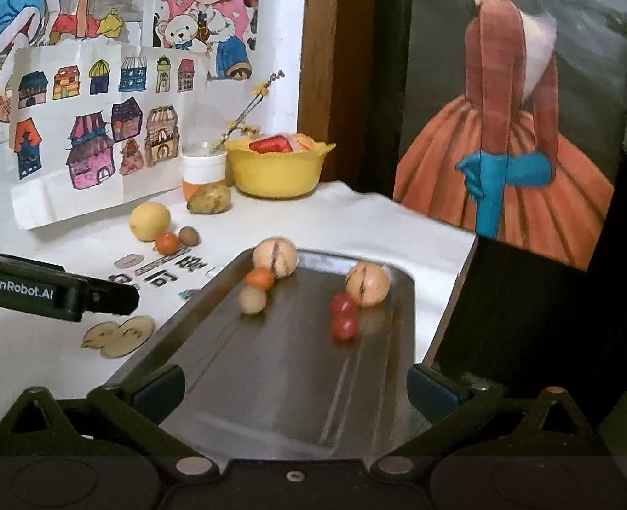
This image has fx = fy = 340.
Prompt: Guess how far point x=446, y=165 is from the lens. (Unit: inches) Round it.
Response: ~32 in.

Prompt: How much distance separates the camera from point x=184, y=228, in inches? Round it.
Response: ~17 in.

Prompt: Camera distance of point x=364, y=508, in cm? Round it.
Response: ~4 cm.

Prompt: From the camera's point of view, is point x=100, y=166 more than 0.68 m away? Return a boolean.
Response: False

